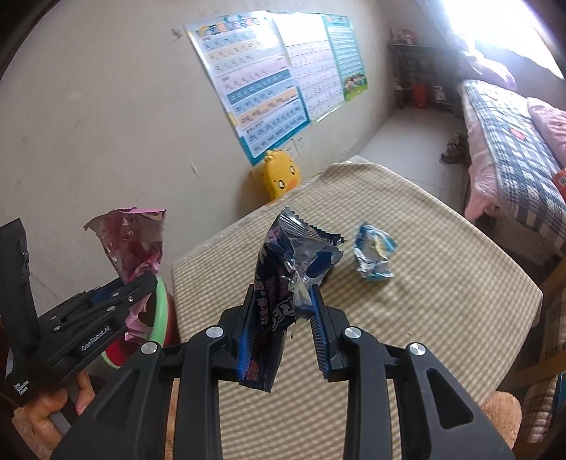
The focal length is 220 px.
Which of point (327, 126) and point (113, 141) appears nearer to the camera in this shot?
point (113, 141)

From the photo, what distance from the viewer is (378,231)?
12.62 inches

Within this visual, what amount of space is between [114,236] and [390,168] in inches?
53.48

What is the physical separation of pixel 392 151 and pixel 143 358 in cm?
157.4

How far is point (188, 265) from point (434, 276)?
46.3cm

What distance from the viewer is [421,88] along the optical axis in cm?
145.1

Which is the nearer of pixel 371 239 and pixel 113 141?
pixel 371 239

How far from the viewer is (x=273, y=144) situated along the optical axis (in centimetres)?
80.5

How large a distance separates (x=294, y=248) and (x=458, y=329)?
0.27 meters

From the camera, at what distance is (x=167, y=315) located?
13.51 inches

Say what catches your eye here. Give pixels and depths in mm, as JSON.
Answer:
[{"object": "dark blue snack wrapper", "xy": [283, 268], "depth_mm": 92}, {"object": "beige checked cloth", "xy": [442, 301], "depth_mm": 233}, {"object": "light blue crumpled wrapper", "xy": [373, 256], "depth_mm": 283}]

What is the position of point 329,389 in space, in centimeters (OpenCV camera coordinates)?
(5.7, 18.5, 21.5)

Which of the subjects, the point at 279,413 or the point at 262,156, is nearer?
the point at 279,413

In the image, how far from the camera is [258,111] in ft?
2.29

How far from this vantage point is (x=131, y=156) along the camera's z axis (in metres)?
0.45

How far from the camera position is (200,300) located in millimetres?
369

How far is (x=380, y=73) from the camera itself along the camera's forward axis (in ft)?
4.28

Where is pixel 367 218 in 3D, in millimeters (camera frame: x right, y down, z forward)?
(152, -36, 372)
